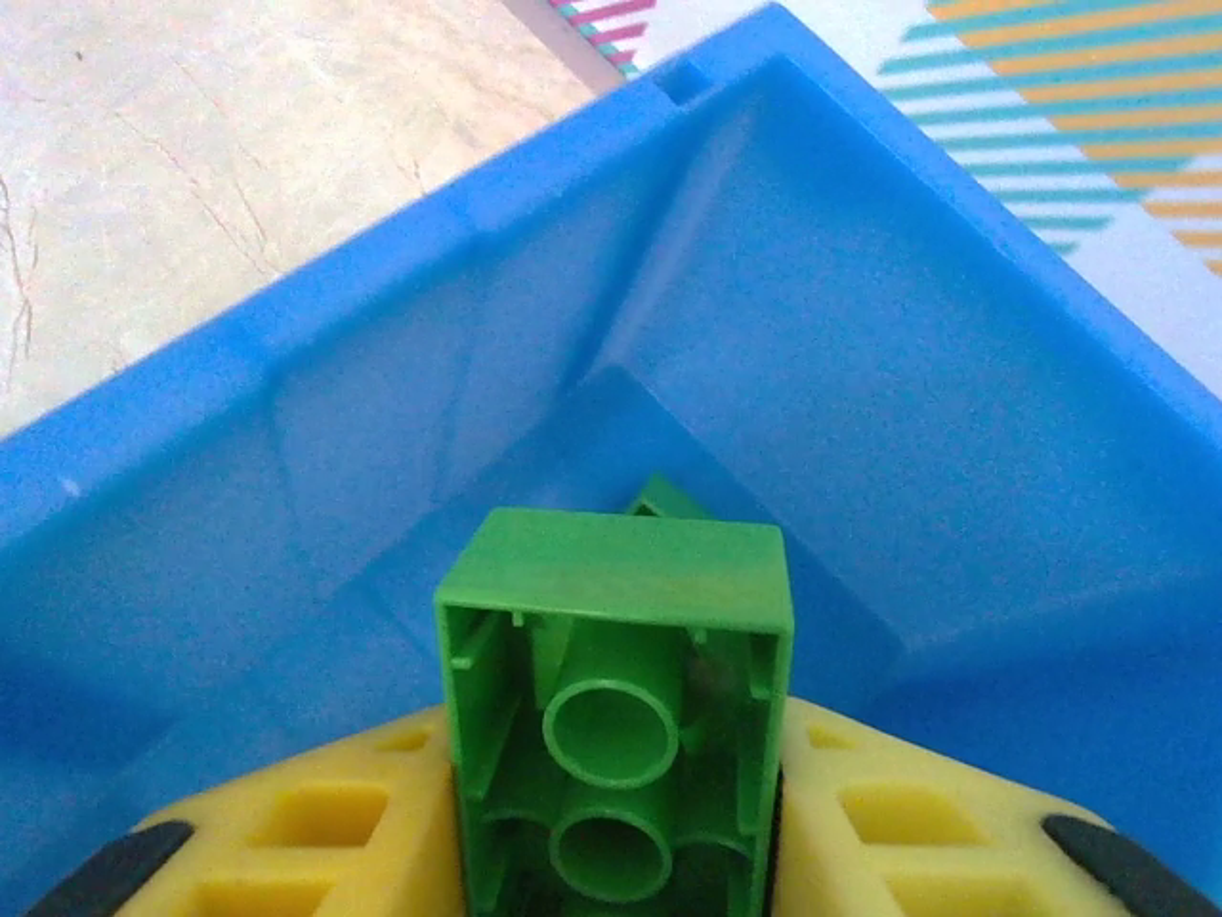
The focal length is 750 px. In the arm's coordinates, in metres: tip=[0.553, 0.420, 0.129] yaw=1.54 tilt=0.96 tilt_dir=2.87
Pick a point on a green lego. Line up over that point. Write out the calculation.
Green lego: at (615, 707)
Spot straight below the gripper: (614, 744)
Gap right in the picture ≈ -0.006 m
Gap up in the picture ≈ 0.002 m
Picture right, in the arm's axes = (cos(yaw), sin(yaw)) = (cos(1.54), sin(1.54)) = (0.031, 1.000)
Picture up, in the arm's axes = (-sin(yaw), cos(yaw)) = (-1.000, 0.031)
Move = gap right · picture right + gap up · picture up = -0.006 · (0.031, 1.000) + 0.002 · (-1.000, 0.031) = (-0.002, -0.006) m
Target = tip + move = (0.553, 0.420) + (-0.002, -0.006) = (0.551, 0.414) m
Distance to move = √((-0.002)² + (-0.006)²) = 0.006 m
Already lined up (within 0.02 m)? 0.006 < 0.02, so yes
